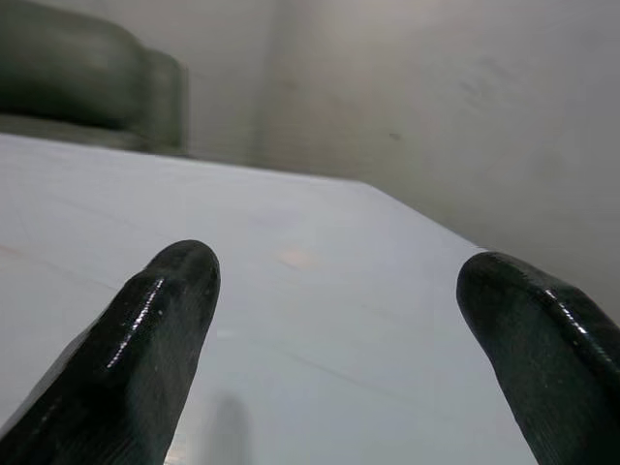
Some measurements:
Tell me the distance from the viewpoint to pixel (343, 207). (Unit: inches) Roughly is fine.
It's about 32 inches away.
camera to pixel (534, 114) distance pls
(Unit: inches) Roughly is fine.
About 33 inches.
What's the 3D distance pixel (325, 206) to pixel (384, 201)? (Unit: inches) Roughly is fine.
Roughly 5 inches in a straight line.
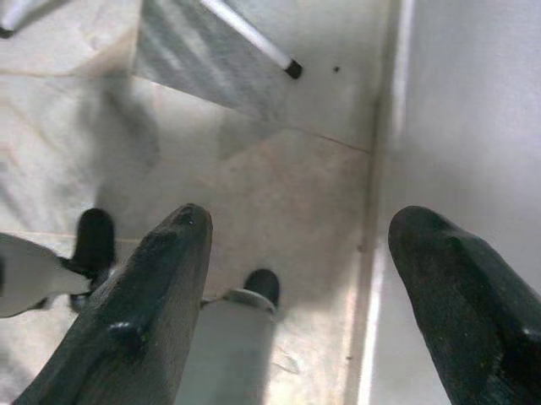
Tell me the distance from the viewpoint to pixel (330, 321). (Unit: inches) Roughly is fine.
It's about 25 inches away.
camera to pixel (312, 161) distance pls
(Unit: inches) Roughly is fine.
About 26 inches.
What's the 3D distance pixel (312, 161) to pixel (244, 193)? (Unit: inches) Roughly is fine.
Roughly 6 inches in a straight line.
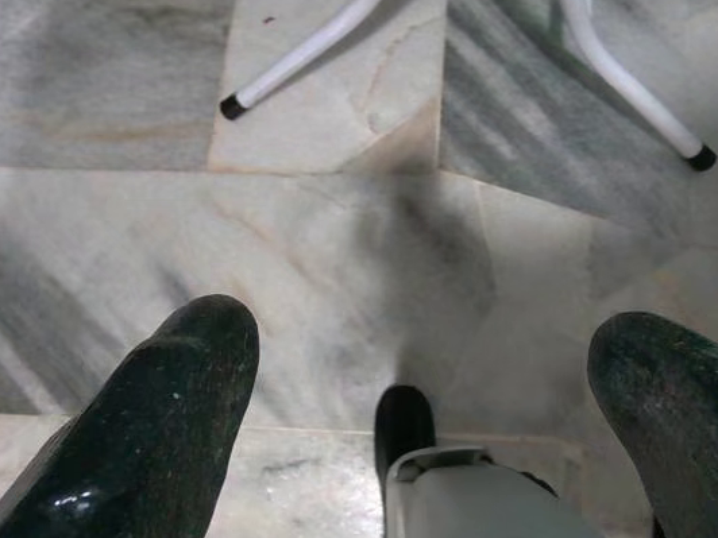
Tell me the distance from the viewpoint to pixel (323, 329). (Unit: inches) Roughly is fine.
It's about 26 inches away.
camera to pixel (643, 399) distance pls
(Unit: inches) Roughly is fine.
About 3 inches.
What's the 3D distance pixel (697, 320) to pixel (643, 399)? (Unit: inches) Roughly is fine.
Roughly 26 inches in a straight line.
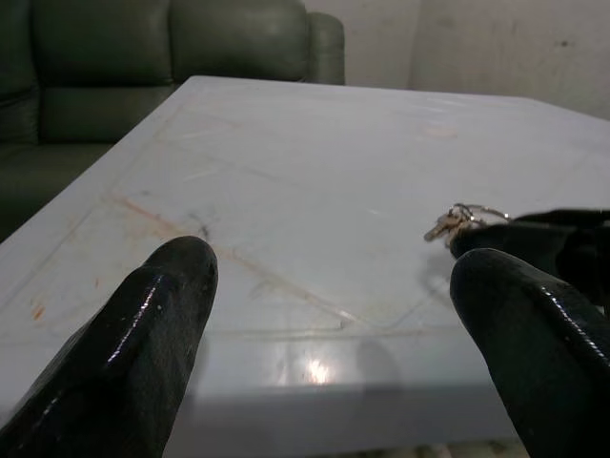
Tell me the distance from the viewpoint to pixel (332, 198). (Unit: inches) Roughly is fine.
It's about 12 inches away.
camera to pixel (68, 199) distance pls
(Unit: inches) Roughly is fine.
About 11 inches.
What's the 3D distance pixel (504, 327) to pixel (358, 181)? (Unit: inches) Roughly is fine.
Roughly 11 inches in a straight line.
